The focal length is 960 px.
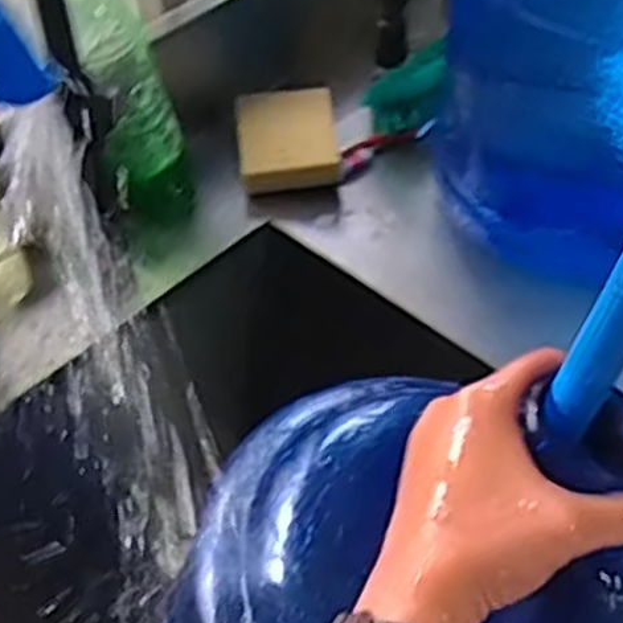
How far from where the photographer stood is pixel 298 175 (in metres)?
0.74

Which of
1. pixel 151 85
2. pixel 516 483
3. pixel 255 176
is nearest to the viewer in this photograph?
pixel 516 483

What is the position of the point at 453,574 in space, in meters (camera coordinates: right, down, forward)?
(0.051, 0.094, 0.340)

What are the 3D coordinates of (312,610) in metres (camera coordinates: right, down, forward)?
(0.001, 0.126, 0.401)

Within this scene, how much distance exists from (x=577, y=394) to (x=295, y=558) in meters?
0.14

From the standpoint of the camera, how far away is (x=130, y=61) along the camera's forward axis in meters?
0.64

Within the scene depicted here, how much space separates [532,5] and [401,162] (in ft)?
0.86

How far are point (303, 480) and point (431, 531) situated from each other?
0.339ft

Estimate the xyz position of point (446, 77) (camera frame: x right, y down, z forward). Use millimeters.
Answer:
(99, -172, 707)

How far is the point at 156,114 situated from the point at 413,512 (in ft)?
1.33

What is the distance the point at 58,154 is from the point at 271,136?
1.504 ft

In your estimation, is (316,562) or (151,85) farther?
(151,85)

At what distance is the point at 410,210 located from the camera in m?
0.77

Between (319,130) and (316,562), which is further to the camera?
(319,130)

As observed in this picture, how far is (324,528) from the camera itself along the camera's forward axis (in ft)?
1.38

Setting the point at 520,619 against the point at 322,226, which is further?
the point at 322,226

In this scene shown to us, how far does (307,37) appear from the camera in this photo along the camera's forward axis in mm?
978

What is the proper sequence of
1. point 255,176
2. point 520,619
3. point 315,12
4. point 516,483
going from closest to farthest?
point 516,483
point 520,619
point 255,176
point 315,12

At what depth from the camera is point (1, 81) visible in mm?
288

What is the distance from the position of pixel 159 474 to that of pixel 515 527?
5.89 inches

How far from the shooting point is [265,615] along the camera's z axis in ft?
1.32

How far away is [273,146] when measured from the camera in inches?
29.68

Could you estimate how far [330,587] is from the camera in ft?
1.33
